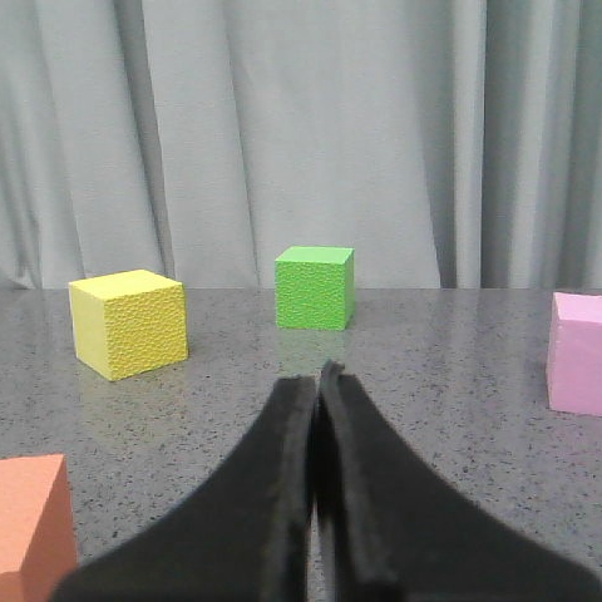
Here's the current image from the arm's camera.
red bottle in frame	False
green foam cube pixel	[316, 287]
